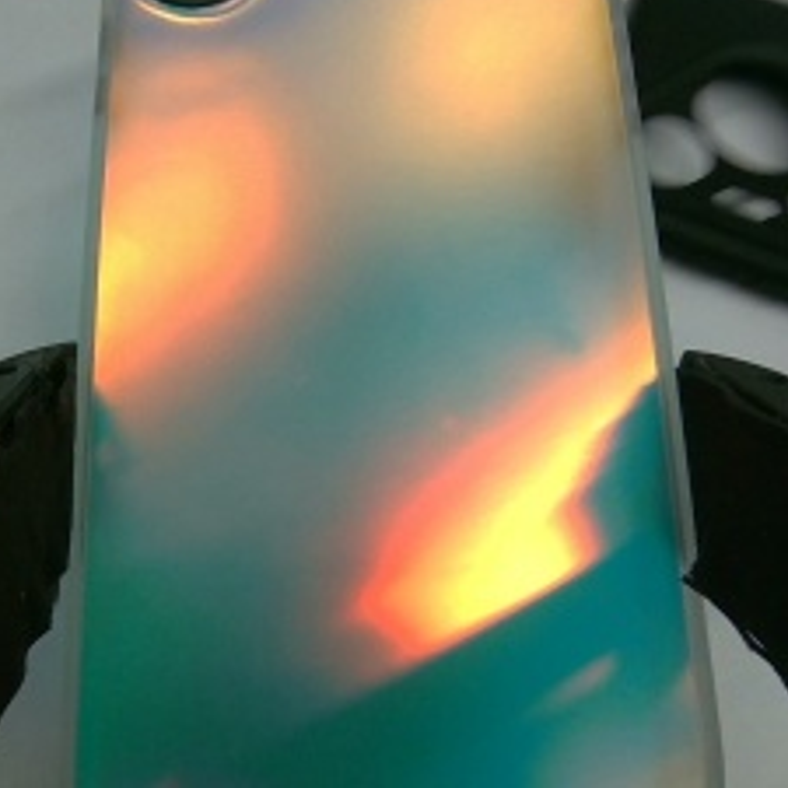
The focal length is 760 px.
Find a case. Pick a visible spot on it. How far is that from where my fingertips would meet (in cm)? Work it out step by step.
Where the fingertips would meet: pixel (369, 419), depth ≈ 11.4 cm
Case: pixel (376, 383), depth ≈ 7.9 cm
Forward = object depth - fingertip depth = 7.9 - 11.4 = -3.5 cm
Right of the fingertips ≈ -0.2 cm
Down from the fingertips ≈ -0.6 cm
Total distance = √(forward² + right² + down²) = √((-3.5)² + (-0.2)² + (-0.6)²) = 3.6 cm
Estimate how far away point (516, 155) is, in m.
0.086
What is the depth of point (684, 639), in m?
0.077
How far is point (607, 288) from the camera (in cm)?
8.2
